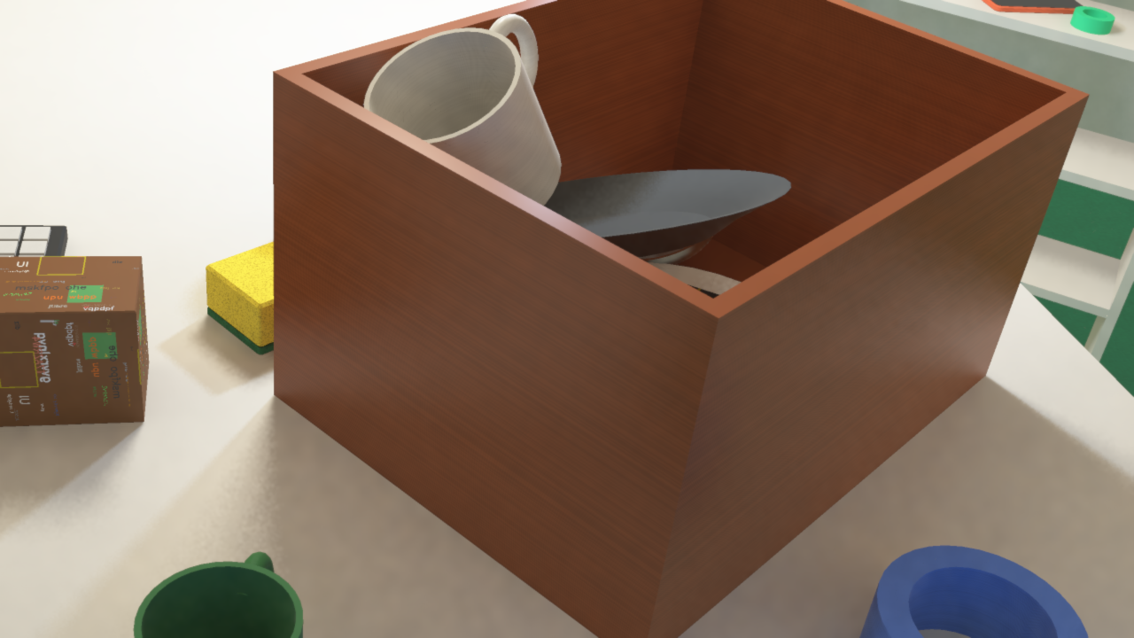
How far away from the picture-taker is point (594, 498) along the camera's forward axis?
65.7cm

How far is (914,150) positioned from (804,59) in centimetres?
10.3

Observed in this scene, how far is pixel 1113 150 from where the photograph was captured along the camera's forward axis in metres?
1.90

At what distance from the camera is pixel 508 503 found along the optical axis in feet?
2.32

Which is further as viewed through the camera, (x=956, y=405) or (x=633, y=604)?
(x=956, y=405)

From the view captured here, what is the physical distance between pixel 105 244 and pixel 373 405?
1.018ft

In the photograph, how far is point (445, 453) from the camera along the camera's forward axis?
729 millimetres

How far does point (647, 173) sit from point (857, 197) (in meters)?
0.18

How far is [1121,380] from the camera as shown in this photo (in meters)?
2.44

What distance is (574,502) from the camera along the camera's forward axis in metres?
0.67

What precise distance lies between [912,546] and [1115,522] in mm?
145

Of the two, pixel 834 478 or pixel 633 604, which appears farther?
pixel 834 478

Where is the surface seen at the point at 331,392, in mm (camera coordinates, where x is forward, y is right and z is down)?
(785, -140, 44)

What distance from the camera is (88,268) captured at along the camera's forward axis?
0.78 metres

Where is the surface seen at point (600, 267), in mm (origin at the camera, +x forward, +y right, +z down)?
(596, 15, -23)

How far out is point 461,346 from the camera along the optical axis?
2.248ft

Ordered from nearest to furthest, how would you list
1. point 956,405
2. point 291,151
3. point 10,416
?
point 291,151 → point 10,416 → point 956,405

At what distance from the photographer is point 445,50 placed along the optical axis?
0.73 meters

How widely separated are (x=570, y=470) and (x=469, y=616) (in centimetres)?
10.3

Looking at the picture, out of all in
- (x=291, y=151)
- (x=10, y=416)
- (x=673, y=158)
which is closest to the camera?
(x=291, y=151)

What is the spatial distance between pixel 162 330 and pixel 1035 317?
2.130 ft

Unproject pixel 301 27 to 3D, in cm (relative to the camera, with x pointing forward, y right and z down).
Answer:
(132.2, -26.6, -29.3)

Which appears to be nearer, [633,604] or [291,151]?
[633,604]
